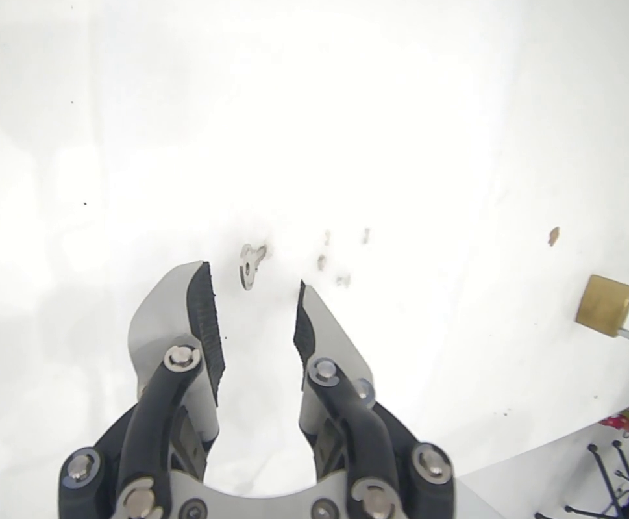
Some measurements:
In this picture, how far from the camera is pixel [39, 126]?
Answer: 4.1 in
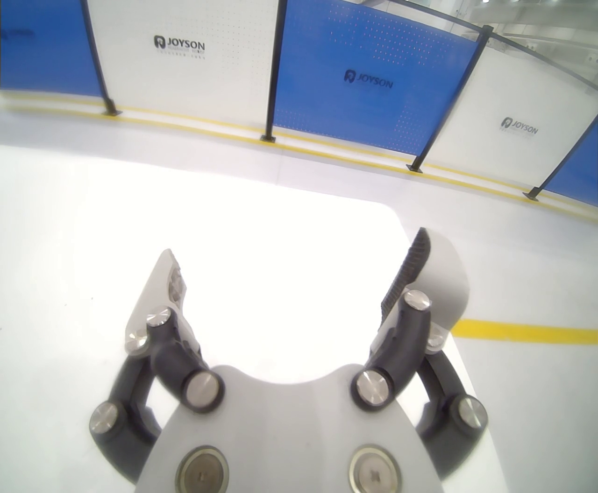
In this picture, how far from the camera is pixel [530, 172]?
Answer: 83.5 in
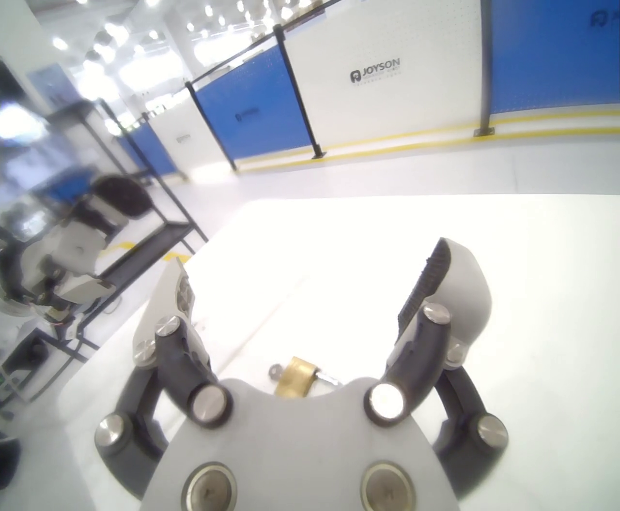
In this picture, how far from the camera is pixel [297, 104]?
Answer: 89.1 in
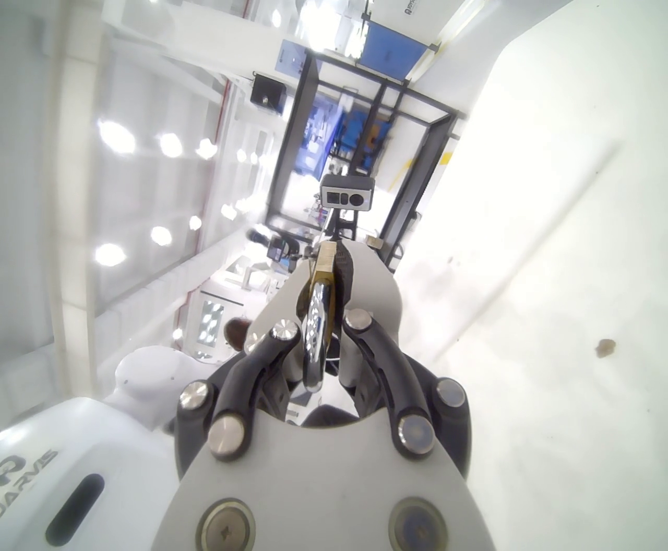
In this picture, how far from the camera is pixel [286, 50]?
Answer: 129.9 in
